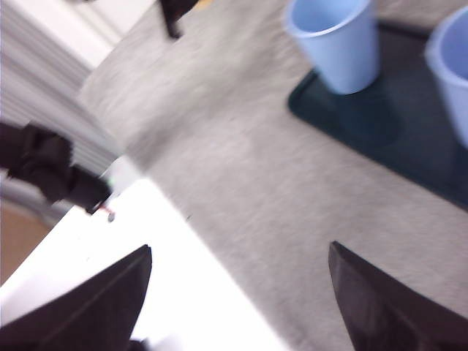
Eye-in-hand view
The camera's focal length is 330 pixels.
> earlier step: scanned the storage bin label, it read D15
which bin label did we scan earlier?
D15
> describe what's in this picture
A tilted view of a grey speckled surface with light blue cups and a dark tray at the upper right, a bright white area at the lower left, and dark gripper fingers at the bottom edge.
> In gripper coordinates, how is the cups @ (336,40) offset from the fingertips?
9.0 centimetres to the right, then 7.7 centimetres up, then 23.0 centimetres forward
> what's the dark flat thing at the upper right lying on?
a grey speckled surface
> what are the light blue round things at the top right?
They look like light blue cups.
